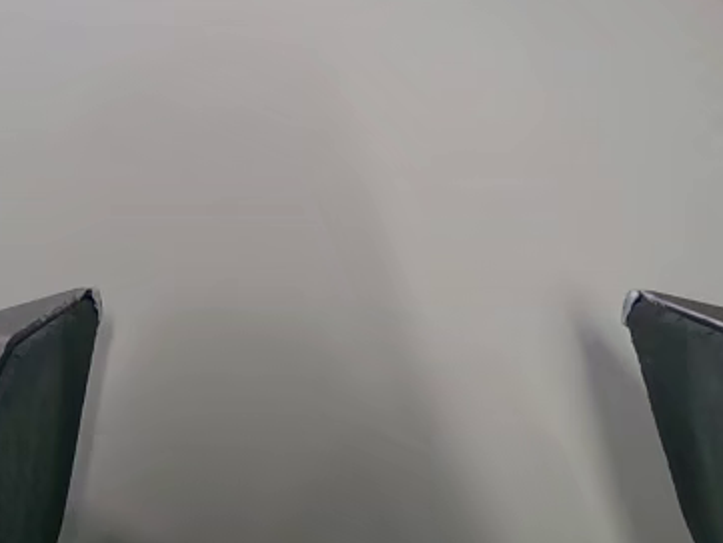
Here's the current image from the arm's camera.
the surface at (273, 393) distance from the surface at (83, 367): 2.8 cm
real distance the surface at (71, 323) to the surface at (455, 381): 5.3 cm
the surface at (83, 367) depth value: 8.8 cm
